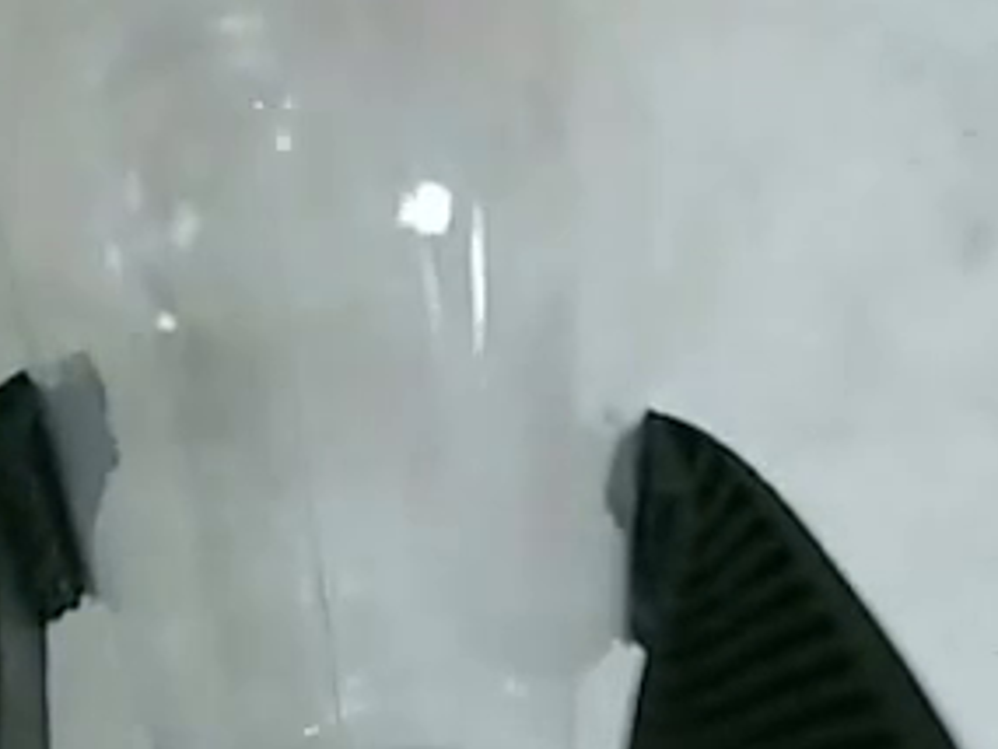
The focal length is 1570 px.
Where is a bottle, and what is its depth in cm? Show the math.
Pixel: (288, 215)
Edge pixels: (100, 380), (574, 336)
Size in the image = sqrt((574 - 100)^2 + (380 - 336)^2) = 476 px
True size ≈ 5.1 cm
Depth = focal length * true size / size in the image = 1570 * 5.1 / 476 = 16.8 cm
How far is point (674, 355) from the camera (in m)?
0.173
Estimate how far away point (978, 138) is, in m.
0.161
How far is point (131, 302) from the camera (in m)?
0.166
